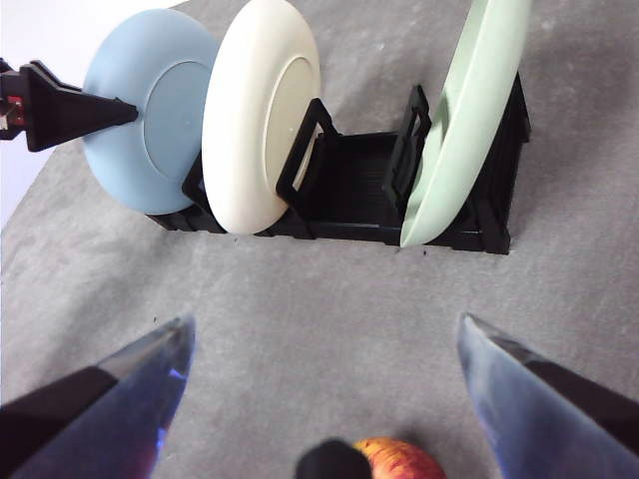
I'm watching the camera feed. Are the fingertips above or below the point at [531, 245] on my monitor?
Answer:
Below
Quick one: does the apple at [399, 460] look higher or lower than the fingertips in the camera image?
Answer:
Lower
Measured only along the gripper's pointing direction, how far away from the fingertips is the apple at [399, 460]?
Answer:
0.07 m
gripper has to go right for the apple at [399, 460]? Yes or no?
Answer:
Yes
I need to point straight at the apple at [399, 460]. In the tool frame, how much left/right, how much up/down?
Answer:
Right by 0.04 m, then down by 0.13 m
